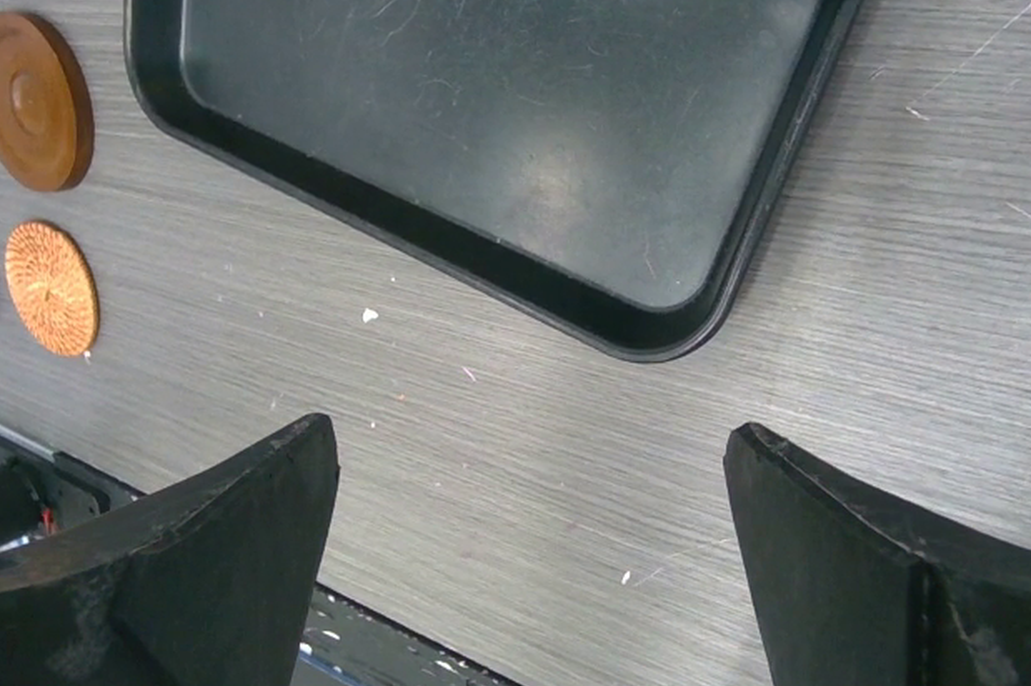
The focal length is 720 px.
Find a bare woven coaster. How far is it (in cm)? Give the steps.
Pixel: (45, 263)
Edge pixels: (29, 221), (74, 355)
Span in the image = √((74 - 29)² + (355 - 221)²) = 141 px
Actual span ≈ 9.8 cm
Distance = focal length × actual span / span in the image = 720 × 9.8 / 141 = 50.0 cm
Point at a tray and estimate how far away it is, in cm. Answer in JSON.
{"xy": [535, 109], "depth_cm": 30.2}
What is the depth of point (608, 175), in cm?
29.6
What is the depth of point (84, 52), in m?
0.429
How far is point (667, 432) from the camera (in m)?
0.316
